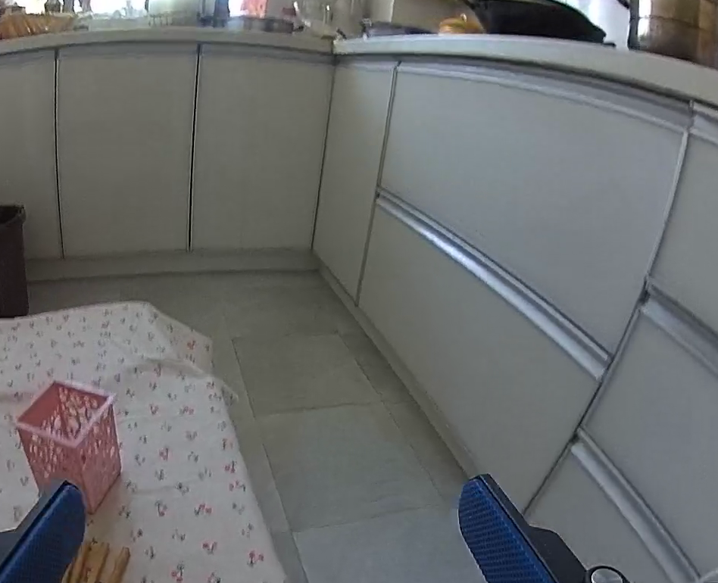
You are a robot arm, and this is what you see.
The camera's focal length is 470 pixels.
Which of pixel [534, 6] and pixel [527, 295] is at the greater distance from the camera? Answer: pixel [534, 6]
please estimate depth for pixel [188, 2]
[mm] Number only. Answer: 1373
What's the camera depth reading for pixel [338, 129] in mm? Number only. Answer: 1311
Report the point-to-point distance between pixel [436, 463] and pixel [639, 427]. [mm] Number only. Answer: 489
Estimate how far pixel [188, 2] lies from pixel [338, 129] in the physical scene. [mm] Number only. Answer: 783
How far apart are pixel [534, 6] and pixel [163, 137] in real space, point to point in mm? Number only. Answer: 1024
